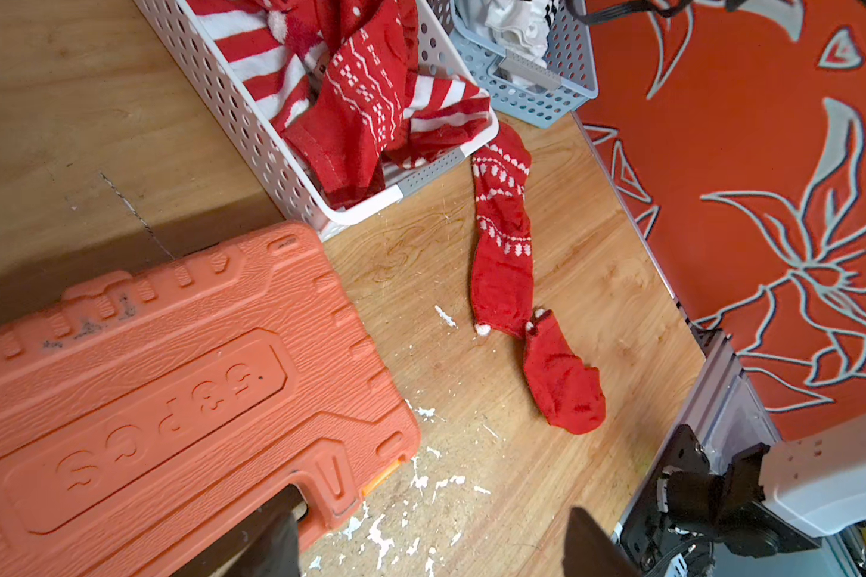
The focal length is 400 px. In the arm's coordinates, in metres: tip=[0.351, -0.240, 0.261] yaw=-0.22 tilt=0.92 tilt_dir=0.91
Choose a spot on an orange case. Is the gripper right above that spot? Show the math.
Orange case: at (62, 451)
Spot straight below the gripper: (284, 480)
Gap right in the image ≈ -0.109 m
Gap up in the image ≈ 0.017 m
Image right, in the arm's axes = (cos(yaw), sin(yaw)) = (cos(-0.22), sin(-0.22)) = (0.976, -0.218)
Image up, in the arm's axes = (-sin(yaw), cos(yaw)) = (0.218, 0.976)
Move = gap right × image right + gap up × image up = -0.109 × (0.976, -0.218) + 0.017 × (0.218, 0.976) = (-0.103, 0.040) m
Target = tip + move = (0.351, -0.240) + (-0.103, 0.040) = (0.248, -0.200) m
Length of the move = √((-0.103)² + 0.040²) = 0.110 m
Lined up (within 0.02 m)? 0.110 ≥ 0.02, so no
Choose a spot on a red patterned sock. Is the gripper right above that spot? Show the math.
Red patterned sock: at (503, 257)
Spot straight below the gripper: (284, 480)
Gap right in the image ≈ 0.222 m
Gap up in the image ≈ 0.205 m
Image right, in the arm's axes = (cos(yaw), sin(yaw)) = (cos(-0.22), sin(-0.22)) = (0.976, -0.218)
Image up, in the arm's axes = (-sin(yaw), cos(yaw)) = (0.218, 0.976)
Move = gap right × image right + gap up × image up = 0.222 × (0.976, -0.218) + 0.205 × (0.218, 0.976) = (0.261, 0.152) m
Target = tip + move = (0.351, -0.240) + (0.261, 0.152) = (0.612, -0.088) m
Length of the move = √(0.261² + 0.152²) = 0.302 m
Lined up (within 0.02 m)? 0.302 ≥ 0.02, so no
